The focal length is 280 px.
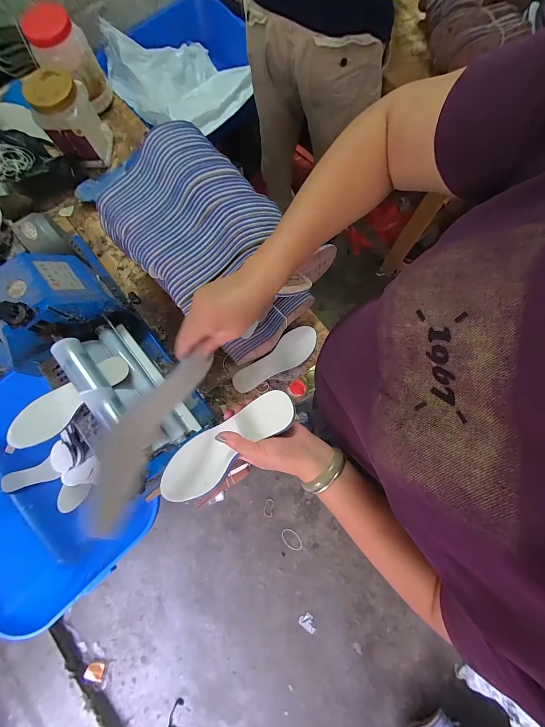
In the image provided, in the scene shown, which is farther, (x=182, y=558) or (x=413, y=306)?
(x=182, y=558)

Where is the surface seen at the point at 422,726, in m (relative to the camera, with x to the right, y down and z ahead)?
(0.555, 1.345, 1.036)

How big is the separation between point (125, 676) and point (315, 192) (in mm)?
1830

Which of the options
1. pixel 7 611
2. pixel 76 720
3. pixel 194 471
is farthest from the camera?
pixel 76 720

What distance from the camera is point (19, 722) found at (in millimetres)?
1066

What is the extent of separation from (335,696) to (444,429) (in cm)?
162.0

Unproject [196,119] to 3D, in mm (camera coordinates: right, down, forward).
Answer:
(-288, -929, 1063)

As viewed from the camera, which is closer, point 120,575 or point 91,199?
point 91,199

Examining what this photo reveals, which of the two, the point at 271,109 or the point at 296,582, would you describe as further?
the point at 296,582

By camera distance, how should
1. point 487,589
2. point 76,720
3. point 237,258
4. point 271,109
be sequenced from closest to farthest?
point 487,589 → point 237,258 → point 271,109 → point 76,720

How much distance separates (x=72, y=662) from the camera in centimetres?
115.2

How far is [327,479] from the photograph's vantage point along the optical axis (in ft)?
1.164

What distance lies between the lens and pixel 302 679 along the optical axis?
1148mm

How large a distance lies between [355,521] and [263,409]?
17.7 cm

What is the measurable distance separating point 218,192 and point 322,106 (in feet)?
1.951

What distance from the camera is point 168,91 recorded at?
1.107 m

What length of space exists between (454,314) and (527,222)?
0.062m

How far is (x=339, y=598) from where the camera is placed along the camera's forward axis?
47.23 inches

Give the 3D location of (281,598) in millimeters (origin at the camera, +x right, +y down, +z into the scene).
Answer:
(38, 1018, 1213)

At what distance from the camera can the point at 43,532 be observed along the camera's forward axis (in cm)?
83.3

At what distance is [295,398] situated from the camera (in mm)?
1046

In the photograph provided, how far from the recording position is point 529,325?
15.2 cm

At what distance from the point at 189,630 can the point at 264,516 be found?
57.9cm
